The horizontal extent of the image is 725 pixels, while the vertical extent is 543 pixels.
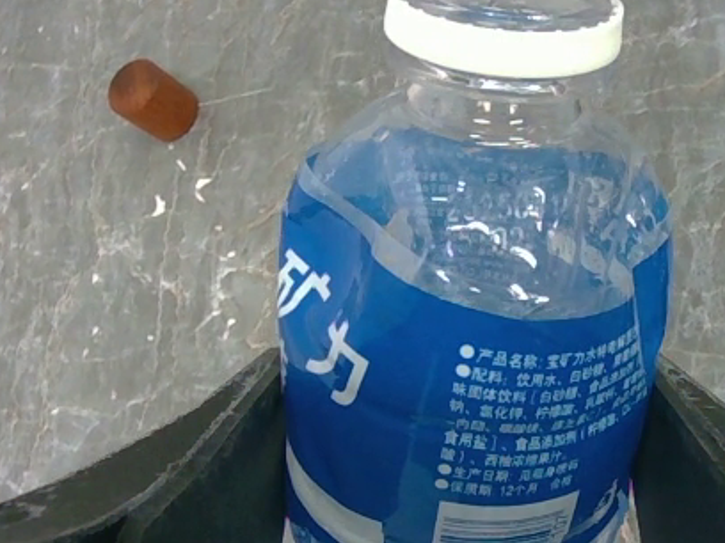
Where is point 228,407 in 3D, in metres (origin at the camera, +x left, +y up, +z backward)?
(0.019, -0.020, -0.114)

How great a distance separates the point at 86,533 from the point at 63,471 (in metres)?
0.321

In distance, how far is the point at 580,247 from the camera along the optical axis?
0.312ft

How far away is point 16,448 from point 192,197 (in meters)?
0.141

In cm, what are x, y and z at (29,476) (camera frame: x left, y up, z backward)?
(14.9, -9.3, -37.2)

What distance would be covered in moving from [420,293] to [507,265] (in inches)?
0.45

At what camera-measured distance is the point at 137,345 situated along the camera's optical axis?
36.5cm

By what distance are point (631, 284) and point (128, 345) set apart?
0.998ft

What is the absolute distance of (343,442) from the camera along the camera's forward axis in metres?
0.111

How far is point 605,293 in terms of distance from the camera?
3.76 inches

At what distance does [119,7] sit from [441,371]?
0.397 metres

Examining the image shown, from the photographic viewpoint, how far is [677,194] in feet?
0.891

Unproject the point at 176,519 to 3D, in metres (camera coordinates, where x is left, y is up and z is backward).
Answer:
(0.019, -0.027, -0.086)

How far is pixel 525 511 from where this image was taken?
10.7 centimetres

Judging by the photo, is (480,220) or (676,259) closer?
(480,220)

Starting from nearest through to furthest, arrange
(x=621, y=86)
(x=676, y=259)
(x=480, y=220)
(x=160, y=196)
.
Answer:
(x=480, y=220) < (x=676, y=259) < (x=621, y=86) < (x=160, y=196)

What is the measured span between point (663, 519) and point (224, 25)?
34.6 cm

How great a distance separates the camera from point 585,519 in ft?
0.374

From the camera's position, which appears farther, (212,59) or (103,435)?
(212,59)

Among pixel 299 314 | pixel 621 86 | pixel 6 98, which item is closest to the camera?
pixel 299 314

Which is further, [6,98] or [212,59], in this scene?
[6,98]

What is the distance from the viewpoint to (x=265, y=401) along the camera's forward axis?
12.1 cm

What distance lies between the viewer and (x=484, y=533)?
110 millimetres
